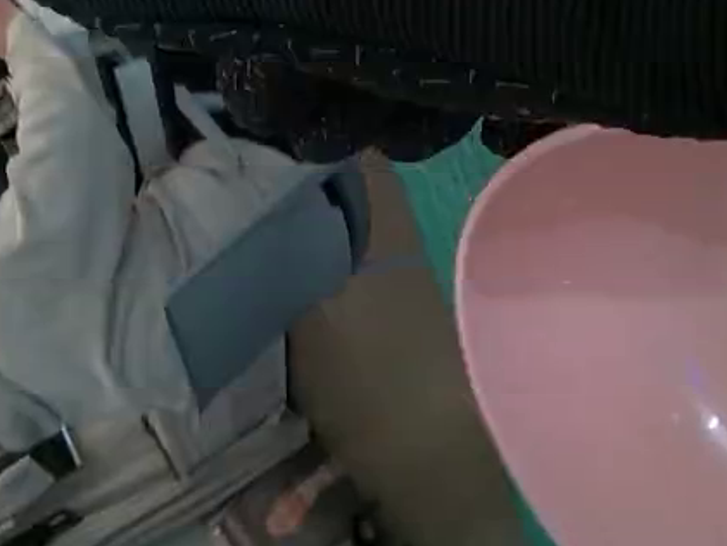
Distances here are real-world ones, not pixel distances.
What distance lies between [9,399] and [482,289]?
0.842m

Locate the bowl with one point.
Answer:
(688, 365)

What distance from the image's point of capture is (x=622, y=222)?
208mm

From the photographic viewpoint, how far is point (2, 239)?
2.682 ft

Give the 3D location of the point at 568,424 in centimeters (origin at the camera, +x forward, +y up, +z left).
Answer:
(24.3, -5.1, -7.0)

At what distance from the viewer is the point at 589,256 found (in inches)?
8.64

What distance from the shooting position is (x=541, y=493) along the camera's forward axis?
24.0 cm

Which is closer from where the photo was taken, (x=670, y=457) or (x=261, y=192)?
(x=670, y=457)

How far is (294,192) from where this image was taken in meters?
0.985

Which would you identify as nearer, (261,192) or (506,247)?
(506,247)

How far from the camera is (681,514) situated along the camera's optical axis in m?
0.234

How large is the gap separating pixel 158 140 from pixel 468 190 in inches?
29.18

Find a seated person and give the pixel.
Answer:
(76, 263)

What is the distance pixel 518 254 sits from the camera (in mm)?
215

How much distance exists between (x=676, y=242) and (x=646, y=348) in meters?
0.042

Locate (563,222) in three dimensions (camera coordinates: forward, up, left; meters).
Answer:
(0.207, 0.015, -0.059)

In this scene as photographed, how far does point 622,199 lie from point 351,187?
35.77 inches

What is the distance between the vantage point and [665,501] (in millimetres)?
236
